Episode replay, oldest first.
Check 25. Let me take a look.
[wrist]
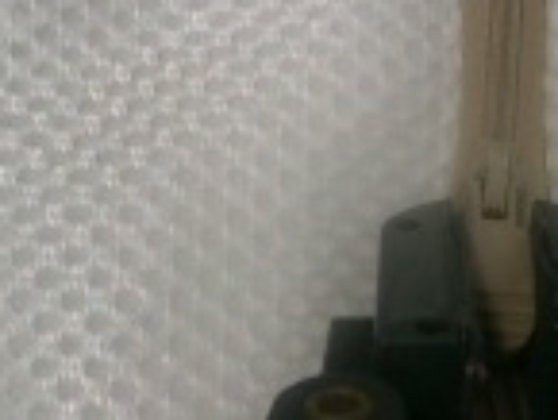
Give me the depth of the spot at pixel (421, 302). 7.7 cm
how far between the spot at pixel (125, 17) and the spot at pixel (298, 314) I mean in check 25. 4.7 cm
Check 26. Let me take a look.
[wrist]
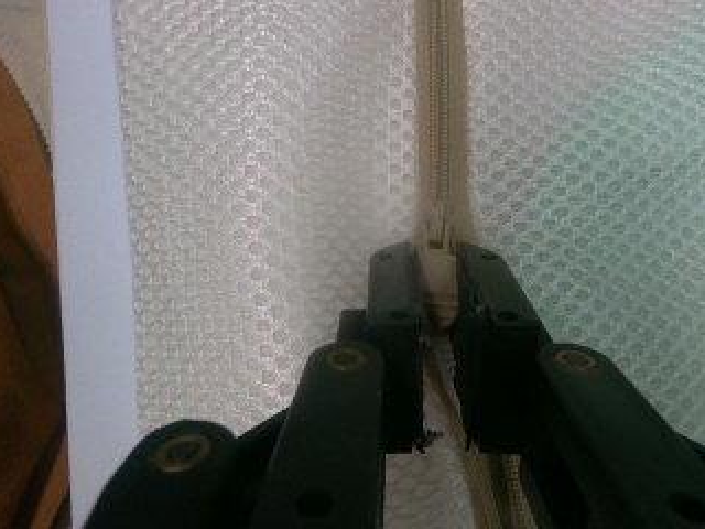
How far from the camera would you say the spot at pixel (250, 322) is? 12.1 cm
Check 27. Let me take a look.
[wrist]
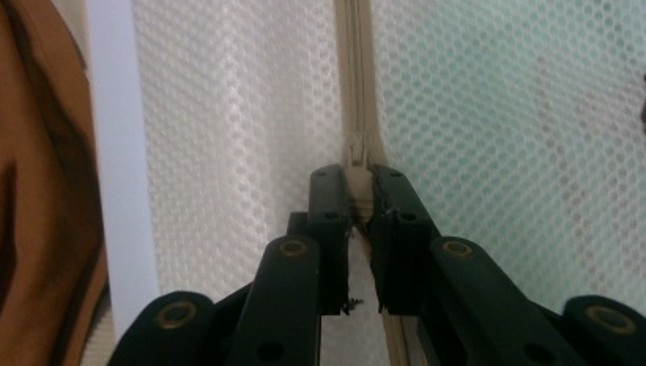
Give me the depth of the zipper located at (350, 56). 10.7 cm
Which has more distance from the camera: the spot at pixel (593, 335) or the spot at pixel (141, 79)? the spot at pixel (141, 79)
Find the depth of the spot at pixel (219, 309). 6.3 cm
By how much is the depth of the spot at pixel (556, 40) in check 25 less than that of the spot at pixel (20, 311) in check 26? 8.3 cm
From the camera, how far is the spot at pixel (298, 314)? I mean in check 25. 11.5 cm
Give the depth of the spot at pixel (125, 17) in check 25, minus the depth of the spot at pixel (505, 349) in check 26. 4.8 cm
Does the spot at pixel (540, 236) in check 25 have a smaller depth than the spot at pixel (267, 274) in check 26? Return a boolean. true
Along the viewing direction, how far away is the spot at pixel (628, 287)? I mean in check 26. 11.5 cm
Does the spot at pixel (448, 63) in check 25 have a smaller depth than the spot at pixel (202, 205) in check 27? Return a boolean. true
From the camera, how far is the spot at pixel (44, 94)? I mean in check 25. 12.1 cm
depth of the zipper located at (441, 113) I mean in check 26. 10.6 cm
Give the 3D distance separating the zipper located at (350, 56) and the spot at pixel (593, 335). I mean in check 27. 8.9 cm
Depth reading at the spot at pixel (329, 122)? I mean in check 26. 12.1 cm
